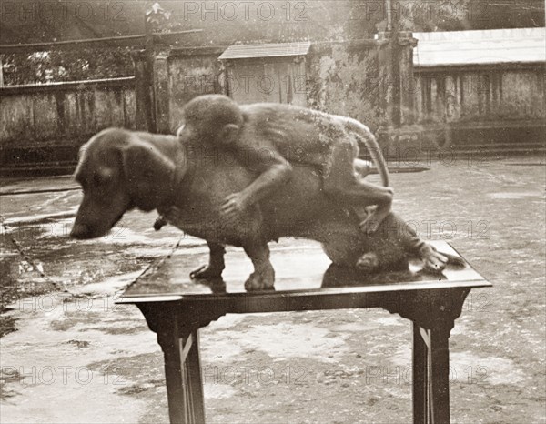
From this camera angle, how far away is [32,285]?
5.38 metres

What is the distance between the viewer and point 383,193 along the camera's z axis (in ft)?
7.48

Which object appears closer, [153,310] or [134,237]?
[153,310]

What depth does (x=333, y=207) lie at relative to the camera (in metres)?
2.30

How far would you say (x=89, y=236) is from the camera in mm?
2080

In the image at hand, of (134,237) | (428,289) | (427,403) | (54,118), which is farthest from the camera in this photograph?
(54,118)

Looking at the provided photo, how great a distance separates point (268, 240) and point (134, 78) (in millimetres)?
11835

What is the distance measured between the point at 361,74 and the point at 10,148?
6.37 meters

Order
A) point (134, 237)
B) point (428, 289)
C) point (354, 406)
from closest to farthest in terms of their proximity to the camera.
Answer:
point (428, 289) → point (354, 406) → point (134, 237)

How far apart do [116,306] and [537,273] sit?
2.76m

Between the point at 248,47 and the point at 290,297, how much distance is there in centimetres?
1118

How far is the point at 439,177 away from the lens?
10.0 m

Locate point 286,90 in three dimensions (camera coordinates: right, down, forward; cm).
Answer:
(22, -199, 1248)

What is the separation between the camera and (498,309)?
4332 millimetres

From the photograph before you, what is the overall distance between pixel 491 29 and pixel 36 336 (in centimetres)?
1303

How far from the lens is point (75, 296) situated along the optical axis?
197 inches

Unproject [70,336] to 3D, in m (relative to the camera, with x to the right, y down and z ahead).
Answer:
(-1.12, 0.68, 4.19)

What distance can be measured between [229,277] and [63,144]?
38.8 ft

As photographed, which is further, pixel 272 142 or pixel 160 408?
pixel 160 408

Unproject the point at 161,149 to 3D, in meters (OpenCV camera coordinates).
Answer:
(-0.31, -0.17, 2.13)

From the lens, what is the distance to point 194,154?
2.20 meters

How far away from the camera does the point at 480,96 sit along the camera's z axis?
13227 millimetres

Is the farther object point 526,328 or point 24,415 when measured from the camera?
point 526,328
